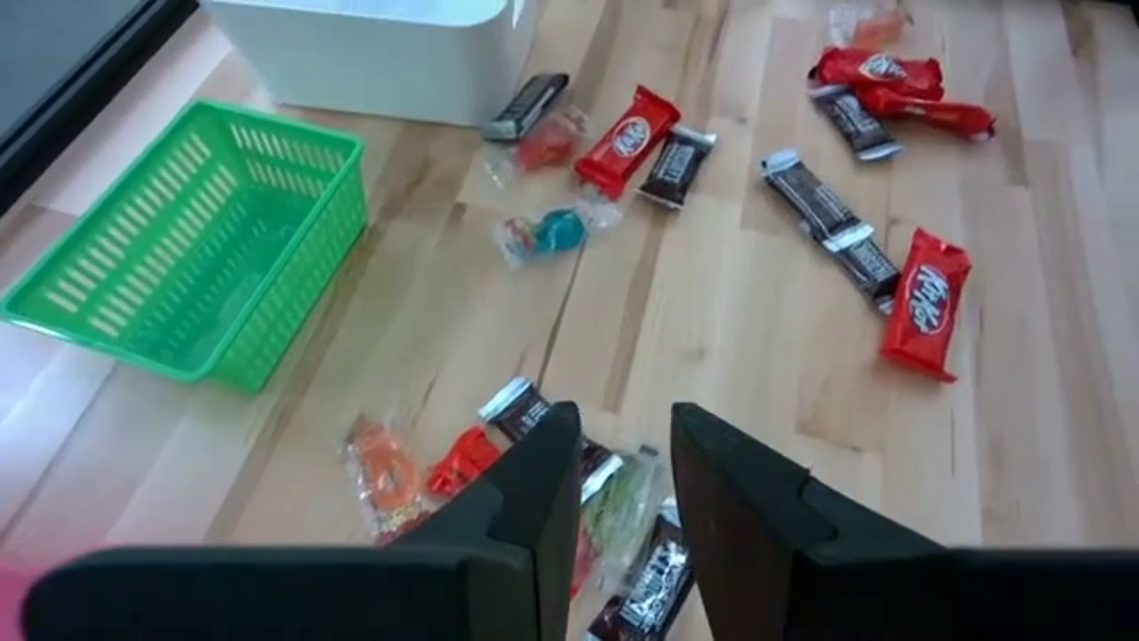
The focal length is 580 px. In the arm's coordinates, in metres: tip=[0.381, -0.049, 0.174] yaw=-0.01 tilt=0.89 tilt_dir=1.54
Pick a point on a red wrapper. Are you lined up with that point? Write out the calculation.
Red wrapper: pixel (919, 328)
Going straight down, the gripper lands at: (588, 570)
Gap right in the picture ≈ 0.177 m
Gap up in the picture ≈ 0.117 m
Picture right, in the arm's axes = (cos(yaw), sin(yaw)) = (cos(-0.01), sin(-0.01)) = (1.000, -0.010)
Picture up, in the arm's axes = (-sin(yaw), cos(yaw)) = (0.010, 1.000)
Move = gap right * picture right + gap up * picture up = 0.177 * (1.000, -0.010) + 0.117 * (0.010, 1.000) = (0.178, 0.115) m
Target = tip + move = (0.381, -0.049) + (0.178, 0.115) = (0.559, 0.066) m
Length of the move = sqrt(0.178^2 + 0.115^2) = 0.212 m
Lined up (within 0.02 m)? 0.212 >= 0.02, so no
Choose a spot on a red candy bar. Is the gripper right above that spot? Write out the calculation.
Red candy bar: pixel (856, 68)
Going straight down, the gripper lands at: (588, 570)
Gap right in the picture ≈ 0.191 m
Gap up in the picture ≈ 0.321 m
Picture right, in the arm's axes = (cos(yaw), sin(yaw)) = (cos(-0.01), sin(-0.01)) = (1.000, -0.010)
Picture up, in the arm's axes = (-sin(yaw), cos(yaw)) = (0.010, 1.000)
Move = gap right * picture right + gap up * picture up = 0.191 * (1.000, -0.010) + 0.321 * (0.010, 1.000) = (0.194, 0.319) m
Target = tip + move = (0.381, -0.049) + (0.194, 0.319) = (0.575, 0.270) m
Length of the move = sqrt(0.194^2 + 0.319^2) = 0.373 m
Lined up (within 0.02 m)? 0.373 >= 0.02, so no
